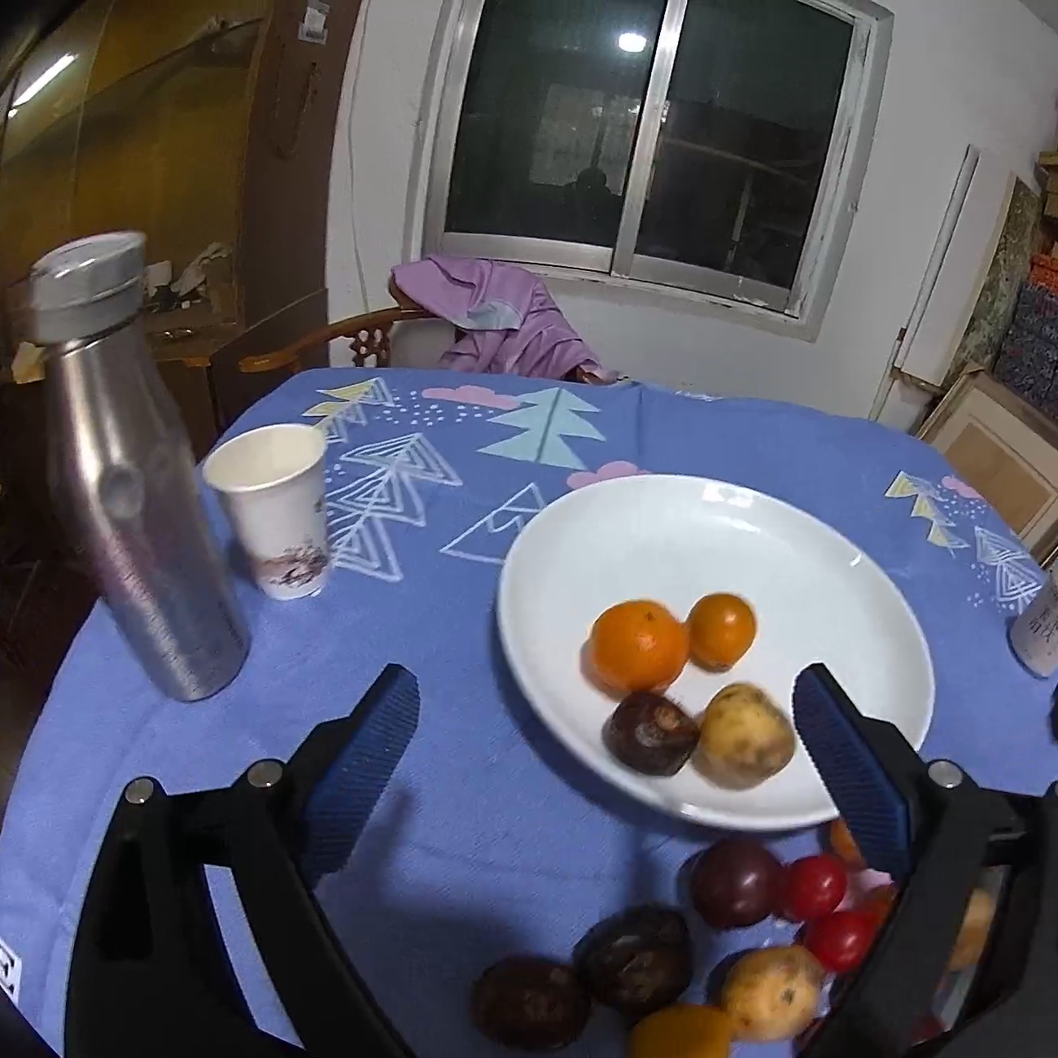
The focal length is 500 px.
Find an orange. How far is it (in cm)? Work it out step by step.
Position in the image: (636, 640)
Edges: (589, 646), (688, 646)
Size in pixels = 688 - 589 = 99 px
True size ≈ 4.6 cm
Depth = focal length · true size / size in pixels = 500 · 4.6 / 99 = 23.2 cm
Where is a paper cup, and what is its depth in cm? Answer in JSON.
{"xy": [247, 472], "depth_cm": 23.5}
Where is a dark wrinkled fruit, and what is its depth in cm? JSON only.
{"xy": [636, 960], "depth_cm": 13.0}
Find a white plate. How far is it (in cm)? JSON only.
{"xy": [663, 538], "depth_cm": 33.9}
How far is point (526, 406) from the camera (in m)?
0.47
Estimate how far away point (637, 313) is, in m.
1.25
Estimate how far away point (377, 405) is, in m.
0.43
